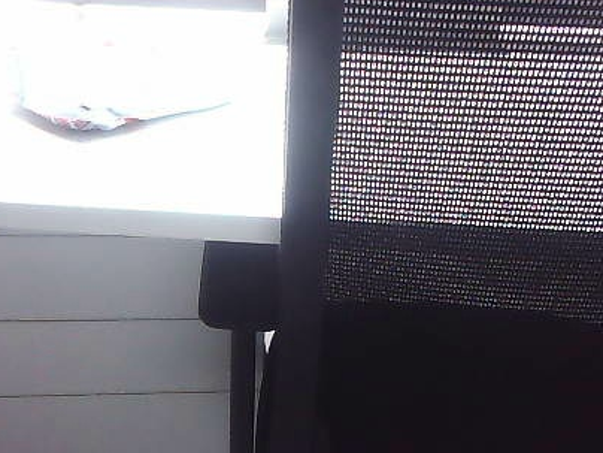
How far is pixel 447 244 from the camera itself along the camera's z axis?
0.47 metres

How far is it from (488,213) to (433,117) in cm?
8.1

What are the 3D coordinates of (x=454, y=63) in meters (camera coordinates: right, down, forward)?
(0.088, -0.093, 0.394)

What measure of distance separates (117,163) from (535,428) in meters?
0.42

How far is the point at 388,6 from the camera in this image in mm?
373

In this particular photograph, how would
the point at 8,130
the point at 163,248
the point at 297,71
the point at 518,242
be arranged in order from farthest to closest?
the point at 163,248
the point at 8,130
the point at 518,242
the point at 297,71

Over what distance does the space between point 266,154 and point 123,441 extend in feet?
1.81

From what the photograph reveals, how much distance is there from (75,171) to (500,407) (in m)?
0.41

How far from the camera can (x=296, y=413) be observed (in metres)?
0.55

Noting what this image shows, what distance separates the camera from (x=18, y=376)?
0.91m

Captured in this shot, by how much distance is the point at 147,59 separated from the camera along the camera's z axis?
763mm

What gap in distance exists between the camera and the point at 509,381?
1.749 feet

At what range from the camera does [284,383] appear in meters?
0.54

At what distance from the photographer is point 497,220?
45.5 centimetres

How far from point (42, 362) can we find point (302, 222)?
59.3 cm

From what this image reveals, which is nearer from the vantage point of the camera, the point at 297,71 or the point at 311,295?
the point at 297,71

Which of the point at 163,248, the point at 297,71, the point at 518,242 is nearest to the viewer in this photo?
the point at 297,71

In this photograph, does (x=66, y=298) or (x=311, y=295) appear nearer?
(x=311, y=295)

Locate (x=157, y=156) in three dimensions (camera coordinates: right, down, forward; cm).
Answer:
(-13.5, -6.6, 63.1)

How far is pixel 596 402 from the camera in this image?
543 millimetres

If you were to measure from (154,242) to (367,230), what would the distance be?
432 millimetres

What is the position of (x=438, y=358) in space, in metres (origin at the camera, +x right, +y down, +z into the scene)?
(0.105, 0.101, 0.521)
